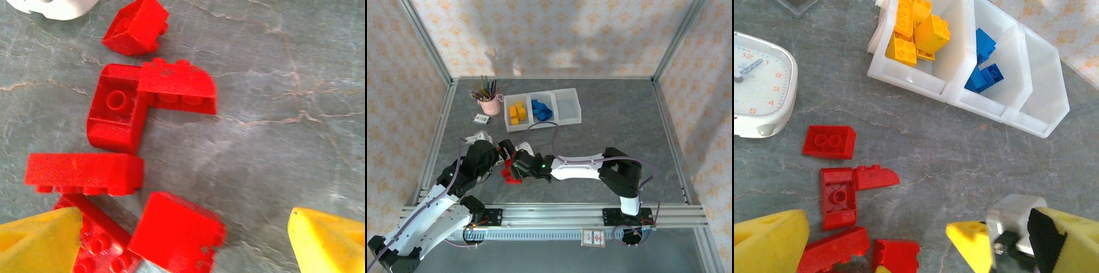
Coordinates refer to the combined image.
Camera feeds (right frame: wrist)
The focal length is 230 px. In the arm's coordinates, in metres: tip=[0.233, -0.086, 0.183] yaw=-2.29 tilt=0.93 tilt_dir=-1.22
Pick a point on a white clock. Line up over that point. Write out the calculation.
White clock: pixel (757, 85)
Going straight down, the gripper lands at: (834, 216)
Gap right in the picture ~ -0.083 m
Gap up in the picture ~ 0.115 m
Picture right, in the arm's axes = (cos(yaw), sin(yaw)) = (cos(-2.29), sin(-2.29)) = (-0.659, -0.752)
Picture up, in the arm's axes = (-sin(yaw), cos(yaw)) = (0.752, -0.659)
Move = gap right * picture right + gap up * picture up = -0.083 * (-0.659, -0.752) + 0.115 * (0.752, -0.659) = (0.141, -0.013) m
Goal = tip + move = (0.233, -0.086) + (0.141, -0.013) = (0.374, -0.099) m
Distance to move = sqrt(0.141**2 + (-0.013)**2) = 0.142 m
Lined up before the move (within 0.02 m)? 0.142 >= 0.02, so no
